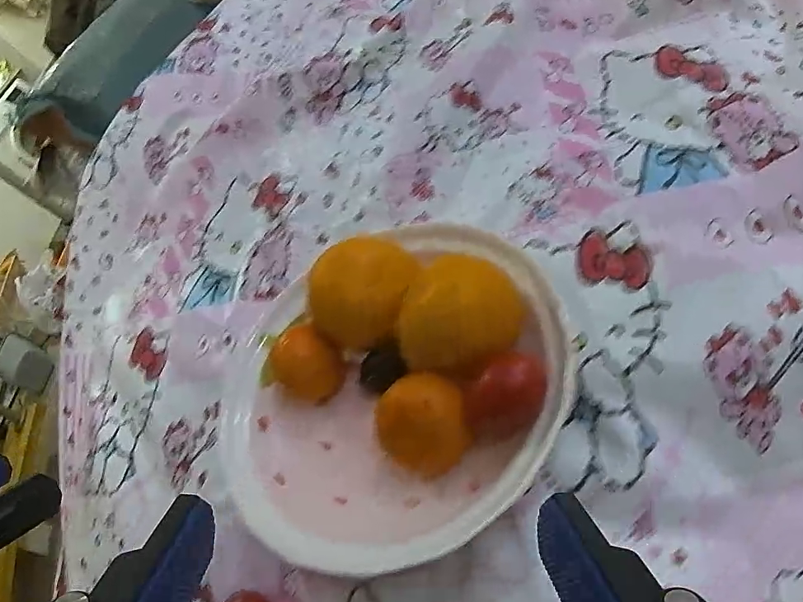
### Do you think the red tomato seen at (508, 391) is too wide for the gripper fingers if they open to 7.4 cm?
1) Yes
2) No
2

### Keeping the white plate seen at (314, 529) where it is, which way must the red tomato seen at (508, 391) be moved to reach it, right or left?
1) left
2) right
1

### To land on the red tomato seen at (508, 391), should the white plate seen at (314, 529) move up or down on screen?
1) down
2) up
2

